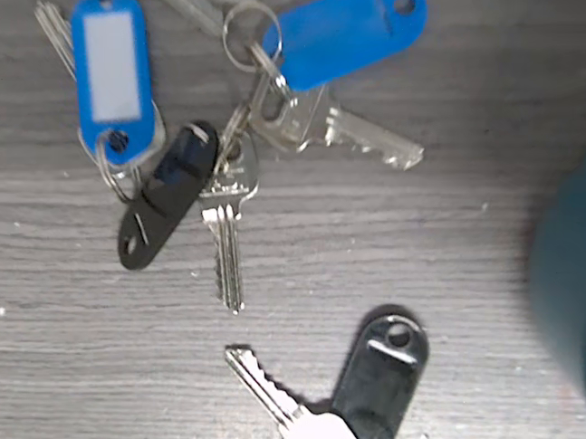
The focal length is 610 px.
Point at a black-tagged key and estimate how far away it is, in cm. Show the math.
Pixel: (182, 173)
Opposite edges: (122, 264), (213, 128)
Span in the image = sqrt((213 - 122)^2 + (264 - 128)^2) = 164 px
Physical span: about 4.7 cm
Depth = focal length * physical span / span in the image = 610 * 4.7 / 164 = 17.5 cm
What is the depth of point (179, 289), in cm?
19.3
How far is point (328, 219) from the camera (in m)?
0.187
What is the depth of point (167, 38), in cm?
18.3
